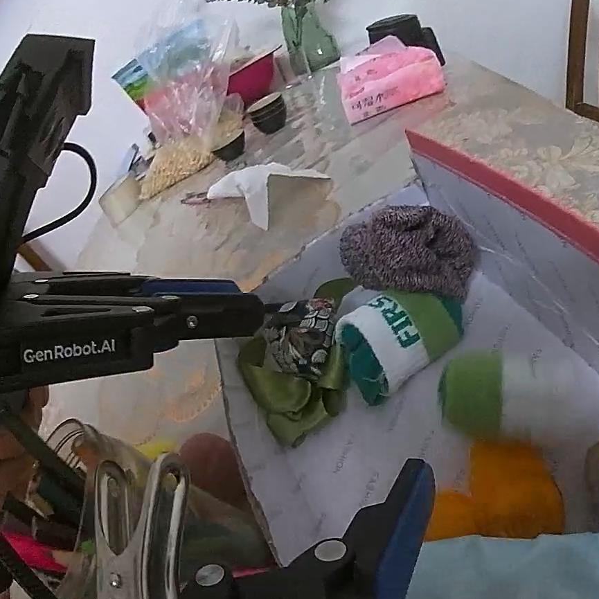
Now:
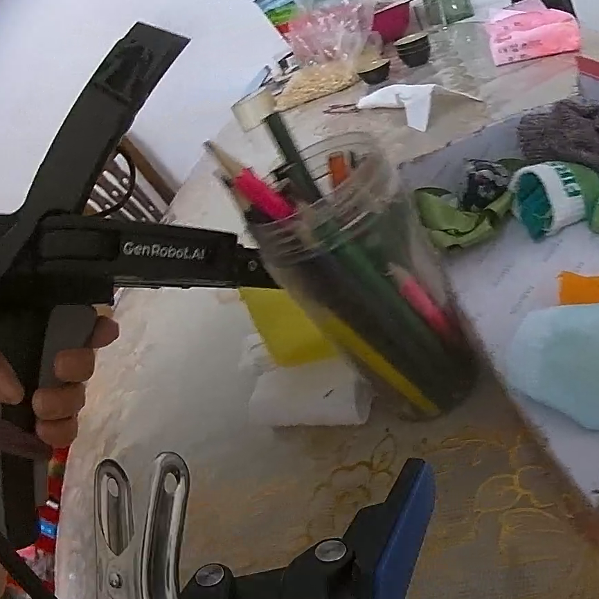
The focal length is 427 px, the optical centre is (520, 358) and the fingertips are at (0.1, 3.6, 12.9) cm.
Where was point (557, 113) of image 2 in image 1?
[373, 235]
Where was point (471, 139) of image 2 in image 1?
[292, 268]
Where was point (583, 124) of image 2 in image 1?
[409, 244]
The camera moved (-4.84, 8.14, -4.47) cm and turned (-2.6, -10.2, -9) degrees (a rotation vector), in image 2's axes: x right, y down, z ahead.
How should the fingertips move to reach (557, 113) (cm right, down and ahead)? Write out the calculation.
In image 1: (373, 235)
Lens distortion: too large to triangulate
Depth ≈ 24.8 cm
Right of the camera ≈ 2.4 cm
Down from the camera ≈ -16.1 cm
Offset = (right, down, depth) − fingertips = (2.4, -16.1, 24.8) − (0.1, 3.6, 12.9) = (2.3, -19.7, 11.9) cm
Between the fingers? no
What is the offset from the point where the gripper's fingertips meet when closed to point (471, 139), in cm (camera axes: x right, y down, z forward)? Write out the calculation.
In image 1: (292, 268)
Lens distortion: too large to triangulate
Depth ≈ 29.1 cm
Right of the camera ≈ -3.7 cm
Down from the camera ≈ -16.6 cm
Offset = (right, down, depth) − fingertips = (-3.7, -16.6, 29.1) − (0.1, 3.6, 12.9) = (-3.8, -20.2, 16.2) cm
Between the fingers? no
